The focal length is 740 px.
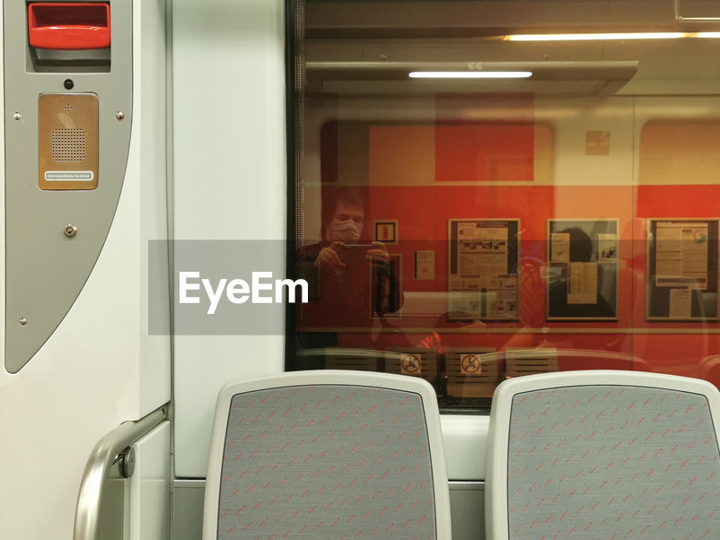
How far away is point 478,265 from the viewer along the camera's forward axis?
7.47ft

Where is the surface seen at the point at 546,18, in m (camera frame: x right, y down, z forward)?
(0.56, -0.76, 2.27)

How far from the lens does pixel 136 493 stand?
5.47 feet

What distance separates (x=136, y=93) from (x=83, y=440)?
2.69 feet

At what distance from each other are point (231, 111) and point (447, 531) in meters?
1.31

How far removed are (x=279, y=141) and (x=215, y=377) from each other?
0.72 meters

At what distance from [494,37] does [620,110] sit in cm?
44

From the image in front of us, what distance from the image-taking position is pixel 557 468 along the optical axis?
1.95 meters

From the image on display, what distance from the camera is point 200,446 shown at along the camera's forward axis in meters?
2.14

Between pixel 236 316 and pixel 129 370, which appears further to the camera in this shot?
pixel 236 316

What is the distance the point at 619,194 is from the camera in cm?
227

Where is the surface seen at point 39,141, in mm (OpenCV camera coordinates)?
(-747, -299, 1685)

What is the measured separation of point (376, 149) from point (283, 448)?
0.94 m

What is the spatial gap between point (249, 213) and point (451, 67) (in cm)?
75

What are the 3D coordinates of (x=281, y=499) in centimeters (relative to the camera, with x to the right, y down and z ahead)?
(-21, 60, 192)

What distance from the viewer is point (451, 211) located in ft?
7.45

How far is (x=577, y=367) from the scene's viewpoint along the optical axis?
7.48 ft

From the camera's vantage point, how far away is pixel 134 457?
1.64 meters

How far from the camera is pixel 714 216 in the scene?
2.29 metres

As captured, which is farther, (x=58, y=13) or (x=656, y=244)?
(x=656, y=244)

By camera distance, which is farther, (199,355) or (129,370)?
(199,355)
